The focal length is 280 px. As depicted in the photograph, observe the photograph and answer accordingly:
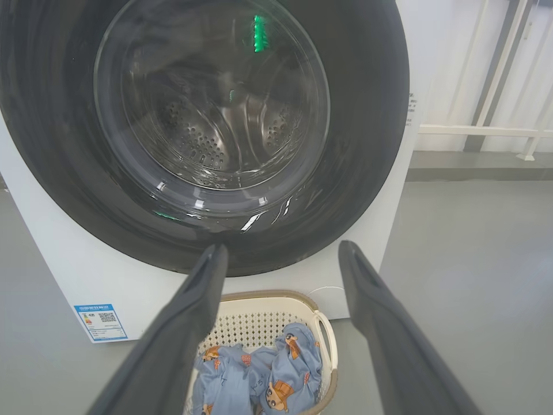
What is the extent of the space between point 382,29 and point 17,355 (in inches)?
32.26

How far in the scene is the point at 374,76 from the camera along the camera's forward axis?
1.039 feet

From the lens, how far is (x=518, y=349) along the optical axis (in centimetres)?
58.2

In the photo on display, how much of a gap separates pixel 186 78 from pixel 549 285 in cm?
103.4

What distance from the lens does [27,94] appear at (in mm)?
312

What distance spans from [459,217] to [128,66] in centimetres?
113.9

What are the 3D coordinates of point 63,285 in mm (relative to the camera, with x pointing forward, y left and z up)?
(490, 359, -132)

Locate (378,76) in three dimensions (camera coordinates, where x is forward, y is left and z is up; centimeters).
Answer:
(31.3, -11.5, 14.8)

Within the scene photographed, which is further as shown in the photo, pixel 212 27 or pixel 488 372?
pixel 488 372

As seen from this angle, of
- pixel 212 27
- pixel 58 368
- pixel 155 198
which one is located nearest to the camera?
pixel 212 27

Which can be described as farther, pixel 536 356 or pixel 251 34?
pixel 536 356

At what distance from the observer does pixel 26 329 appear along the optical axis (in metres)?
0.605

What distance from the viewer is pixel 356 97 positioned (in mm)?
346

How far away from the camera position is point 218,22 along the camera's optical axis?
1.066 ft

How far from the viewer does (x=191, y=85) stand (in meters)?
0.388

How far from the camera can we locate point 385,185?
455 millimetres

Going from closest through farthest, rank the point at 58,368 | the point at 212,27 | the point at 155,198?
the point at 212,27
the point at 155,198
the point at 58,368

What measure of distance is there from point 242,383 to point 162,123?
40.3 centimetres

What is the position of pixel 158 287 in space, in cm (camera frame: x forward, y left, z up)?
(51.2, 20.8, -14.2)

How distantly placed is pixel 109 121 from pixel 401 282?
73.6 centimetres

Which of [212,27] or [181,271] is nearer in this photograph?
[212,27]

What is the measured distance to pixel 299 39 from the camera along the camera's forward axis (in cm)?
33.1

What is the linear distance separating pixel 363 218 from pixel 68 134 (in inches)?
17.19
